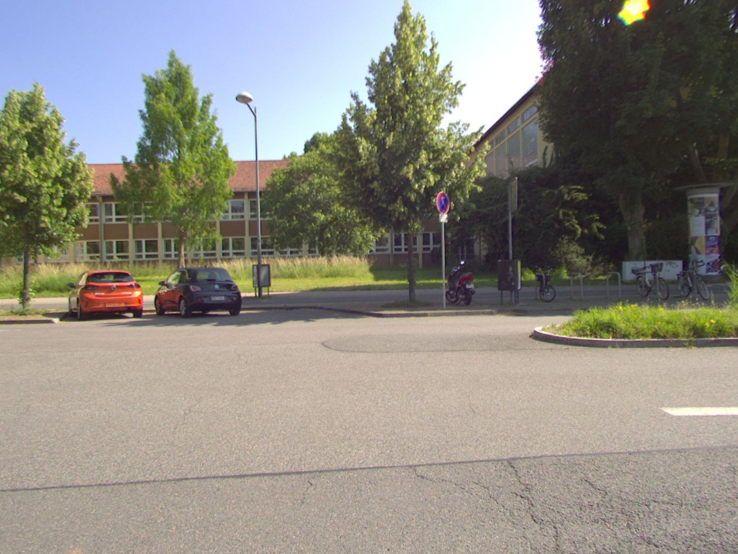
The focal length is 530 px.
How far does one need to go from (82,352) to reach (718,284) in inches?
975

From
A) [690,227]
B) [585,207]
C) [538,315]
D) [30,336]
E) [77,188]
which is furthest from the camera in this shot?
[585,207]

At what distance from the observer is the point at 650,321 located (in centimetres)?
810

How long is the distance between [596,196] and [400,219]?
1971cm

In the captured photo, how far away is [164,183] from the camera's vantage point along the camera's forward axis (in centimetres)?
3028

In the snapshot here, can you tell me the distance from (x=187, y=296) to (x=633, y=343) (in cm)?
1116

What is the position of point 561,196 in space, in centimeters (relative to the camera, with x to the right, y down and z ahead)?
(1039, -425, 2849)

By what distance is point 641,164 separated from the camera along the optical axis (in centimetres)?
2330

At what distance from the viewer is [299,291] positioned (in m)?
23.7

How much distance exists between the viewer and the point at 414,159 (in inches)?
582

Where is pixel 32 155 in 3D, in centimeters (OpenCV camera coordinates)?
(-1025, -360, 1576)

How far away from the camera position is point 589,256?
94.3 ft

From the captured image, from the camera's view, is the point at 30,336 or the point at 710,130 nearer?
the point at 30,336

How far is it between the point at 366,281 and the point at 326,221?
6.03 metres

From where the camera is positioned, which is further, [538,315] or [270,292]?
[270,292]

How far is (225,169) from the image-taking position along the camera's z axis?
111ft

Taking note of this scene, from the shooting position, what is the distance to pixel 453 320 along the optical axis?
13.0m

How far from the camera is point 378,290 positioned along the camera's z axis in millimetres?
23472

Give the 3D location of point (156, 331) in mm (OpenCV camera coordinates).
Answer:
(-4699, 1164, 11602)

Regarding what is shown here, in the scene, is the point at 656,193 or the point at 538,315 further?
the point at 656,193

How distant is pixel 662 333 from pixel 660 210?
1046 inches

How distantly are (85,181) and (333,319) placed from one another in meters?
9.52

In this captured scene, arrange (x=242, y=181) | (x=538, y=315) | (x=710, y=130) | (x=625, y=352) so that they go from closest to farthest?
(x=625, y=352) → (x=538, y=315) → (x=710, y=130) → (x=242, y=181)
